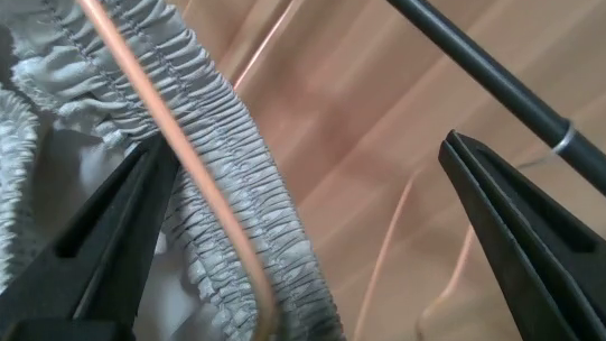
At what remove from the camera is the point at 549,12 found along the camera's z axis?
1.554 feet

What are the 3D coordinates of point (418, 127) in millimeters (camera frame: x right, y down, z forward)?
(196, -74, 621)

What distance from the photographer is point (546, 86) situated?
0.519 m

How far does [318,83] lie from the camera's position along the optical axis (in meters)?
0.655

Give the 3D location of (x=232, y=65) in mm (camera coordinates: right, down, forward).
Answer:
(-143, -212, 721)

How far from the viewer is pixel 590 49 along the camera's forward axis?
0.470 m

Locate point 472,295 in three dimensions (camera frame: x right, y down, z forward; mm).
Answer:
(306, 226, 674)

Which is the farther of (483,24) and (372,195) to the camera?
(372,195)

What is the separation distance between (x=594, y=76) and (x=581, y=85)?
0.017 meters

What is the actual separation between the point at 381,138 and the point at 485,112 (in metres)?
0.170

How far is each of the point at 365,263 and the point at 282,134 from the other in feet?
1.043

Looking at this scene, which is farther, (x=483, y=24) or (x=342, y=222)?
(x=342, y=222)

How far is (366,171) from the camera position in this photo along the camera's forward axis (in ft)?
2.276

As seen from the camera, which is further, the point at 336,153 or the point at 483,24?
the point at 336,153

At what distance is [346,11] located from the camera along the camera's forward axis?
583mm

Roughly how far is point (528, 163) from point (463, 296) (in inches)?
10.77

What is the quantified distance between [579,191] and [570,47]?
214 mm

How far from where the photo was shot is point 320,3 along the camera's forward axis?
23.21 inches

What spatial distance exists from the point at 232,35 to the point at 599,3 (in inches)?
22.06

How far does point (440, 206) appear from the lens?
0.654 m

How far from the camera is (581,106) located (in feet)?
1.668
